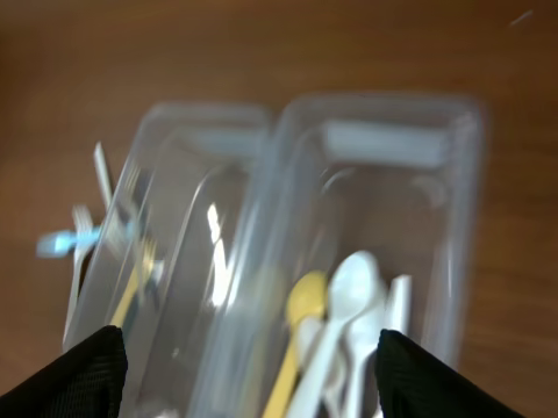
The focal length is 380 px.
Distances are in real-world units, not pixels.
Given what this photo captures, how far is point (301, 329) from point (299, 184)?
128mm

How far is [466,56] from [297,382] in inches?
12.15

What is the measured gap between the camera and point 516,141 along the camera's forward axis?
11.85 inches

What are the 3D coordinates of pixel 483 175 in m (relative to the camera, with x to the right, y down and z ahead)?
(0.157, -0.026, 0.302)

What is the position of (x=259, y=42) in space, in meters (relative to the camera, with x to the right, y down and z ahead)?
(-0.022, -0.184, 0.414)

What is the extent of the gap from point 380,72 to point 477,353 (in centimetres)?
24.6

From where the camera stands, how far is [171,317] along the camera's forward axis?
359 mm

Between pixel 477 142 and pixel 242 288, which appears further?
pixel 242 288

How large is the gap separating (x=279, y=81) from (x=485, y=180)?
212 mm

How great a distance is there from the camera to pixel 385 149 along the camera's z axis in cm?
32.4

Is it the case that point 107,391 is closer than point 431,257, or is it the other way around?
point 107,391

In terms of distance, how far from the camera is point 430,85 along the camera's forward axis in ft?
1.103

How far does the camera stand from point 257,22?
1.388 feet

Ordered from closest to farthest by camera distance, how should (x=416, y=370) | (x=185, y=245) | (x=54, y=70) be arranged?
1. (x=416, y=370)
2. (x=185, y=245)
3. (x=54, y=70)

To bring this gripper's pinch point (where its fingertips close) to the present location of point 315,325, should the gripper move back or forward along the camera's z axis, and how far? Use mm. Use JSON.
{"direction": "forward", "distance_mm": 215}

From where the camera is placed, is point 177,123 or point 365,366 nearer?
point 365,366

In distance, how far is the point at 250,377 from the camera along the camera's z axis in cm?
31.8

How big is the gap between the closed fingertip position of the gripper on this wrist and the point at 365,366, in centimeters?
22.2

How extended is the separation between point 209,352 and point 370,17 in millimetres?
354

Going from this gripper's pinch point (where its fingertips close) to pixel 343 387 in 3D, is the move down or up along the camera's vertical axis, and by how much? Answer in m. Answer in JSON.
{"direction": "down", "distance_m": 0.101}

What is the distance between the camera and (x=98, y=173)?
0.445 meters

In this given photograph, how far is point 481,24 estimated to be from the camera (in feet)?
1.101

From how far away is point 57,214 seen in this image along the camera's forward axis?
1.482ft

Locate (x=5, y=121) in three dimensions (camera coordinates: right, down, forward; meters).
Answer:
(-0.423, -0.136, 0.547)

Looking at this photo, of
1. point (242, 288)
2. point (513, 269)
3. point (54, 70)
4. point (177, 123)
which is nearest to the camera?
point (513, 269)

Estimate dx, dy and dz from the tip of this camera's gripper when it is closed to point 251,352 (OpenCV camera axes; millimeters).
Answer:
(-16, 89, 229)

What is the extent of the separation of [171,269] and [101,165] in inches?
6.91
